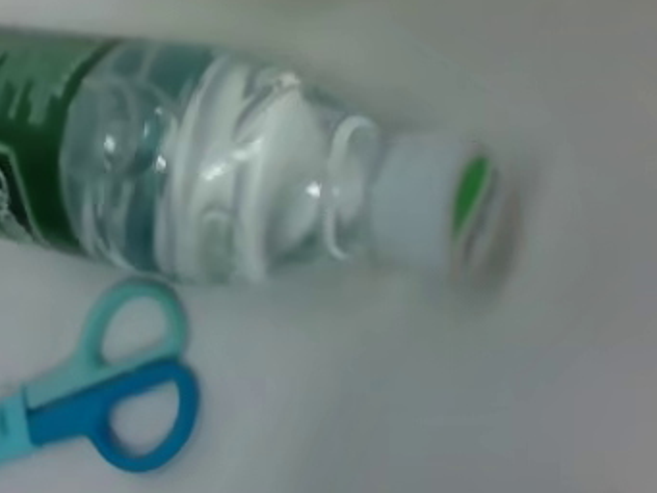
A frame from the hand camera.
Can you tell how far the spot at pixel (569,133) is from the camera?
Its depth is about 28.1 cm.

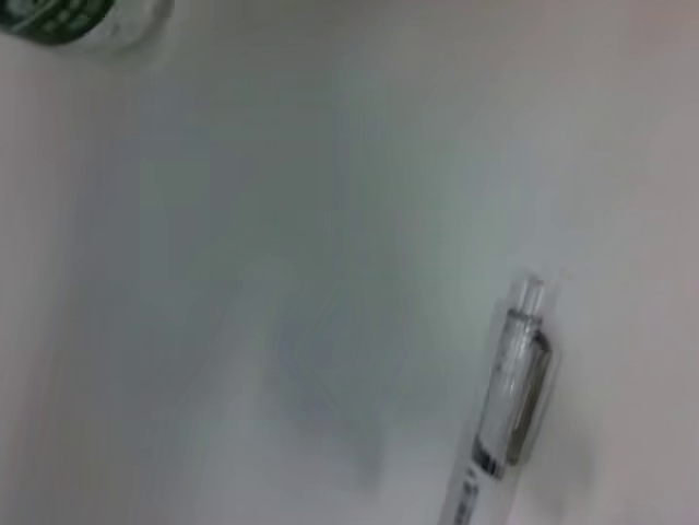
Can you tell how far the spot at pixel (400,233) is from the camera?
Its depth is about 22.4 cm.

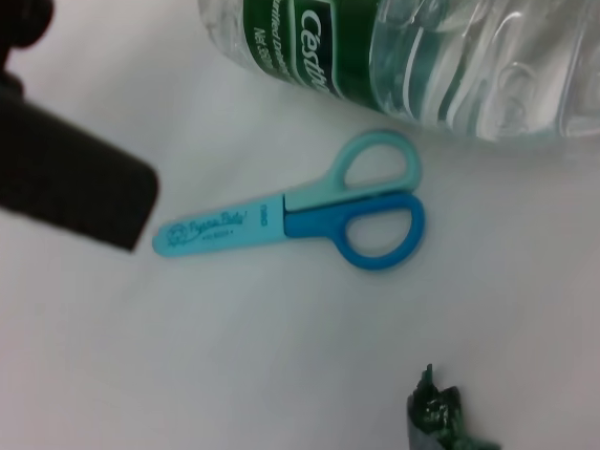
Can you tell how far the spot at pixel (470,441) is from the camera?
Its depth is about 19.9 cm.

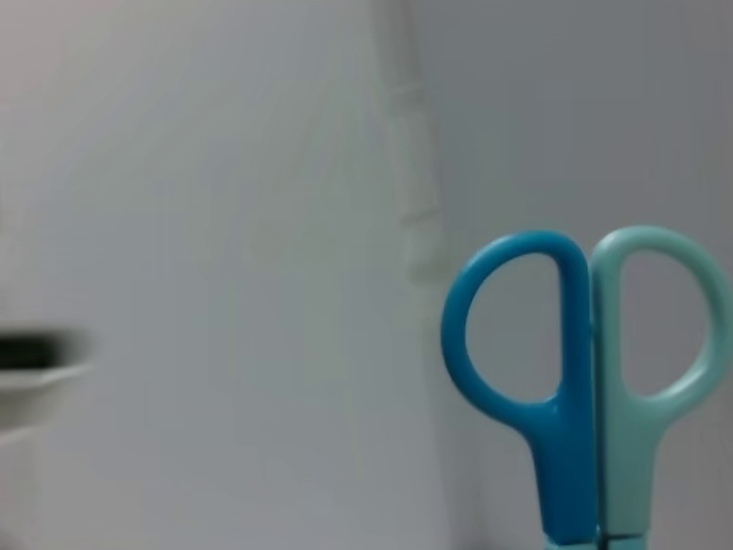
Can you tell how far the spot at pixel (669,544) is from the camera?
Its depth is about 60.8 cm.

